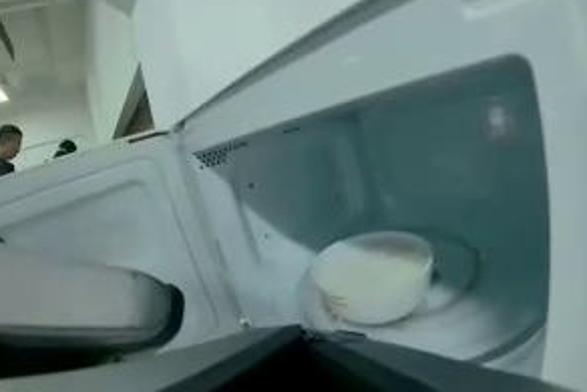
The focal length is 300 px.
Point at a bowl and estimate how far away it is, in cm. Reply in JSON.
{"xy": [374, 274], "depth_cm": 22.2}
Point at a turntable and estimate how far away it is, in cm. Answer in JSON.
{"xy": [447, 294], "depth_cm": 23.9}
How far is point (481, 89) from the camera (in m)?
0.30
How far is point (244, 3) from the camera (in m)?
0.58
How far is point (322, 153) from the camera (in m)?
0.41
